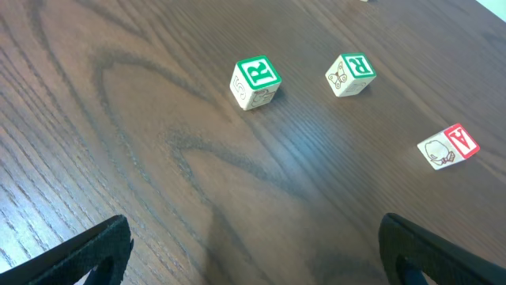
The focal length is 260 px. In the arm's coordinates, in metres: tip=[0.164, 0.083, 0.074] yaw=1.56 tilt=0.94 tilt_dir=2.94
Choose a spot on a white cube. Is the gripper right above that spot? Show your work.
White cube: pixel (451, 146)
Spot straight below the gripper: (217, 254)
Offset right in the picture ~ 0.202 m
Offset up in the picture ~ 0.091 m
Picture right, in the arm's axes = (cos(yaw), sin(yaw)) = (cos(1.56), sin(1.56)) = (0.011, 1.000)
Picture up, in the arm's axes = (-sin(yaw), cos(yaw)) = (-1.000, 0.011)
Move = offset right * picture right + offset up * picture up = 0.202 * (0.011, 1.000) + 0.091 * (-1.000, 0.011) = (-0.089, 0.203) m
Goal = tip + move = (0.164, 0.083) + (-0.089, 0.203) = (0.075, 0.286) m
Distance to move = sqrt((-0.089)**2 + 0.203**2) = 0.222 m
Lined up (within 0.02 m)? 0.222 >= 0.02, so no
